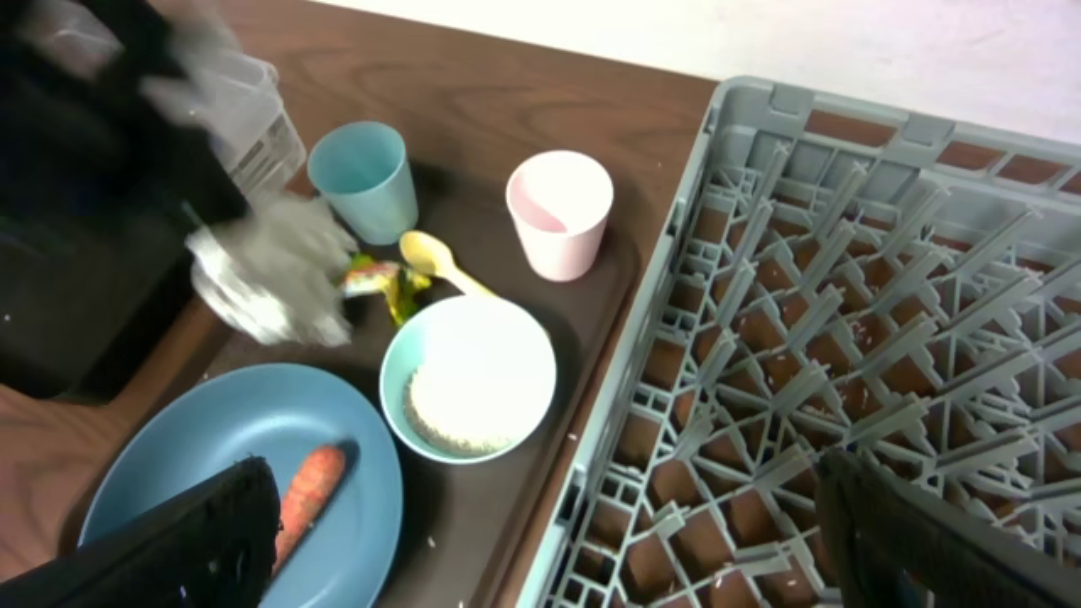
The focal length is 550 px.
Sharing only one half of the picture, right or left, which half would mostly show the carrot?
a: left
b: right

a

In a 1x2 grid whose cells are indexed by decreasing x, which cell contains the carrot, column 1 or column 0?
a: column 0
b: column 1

b

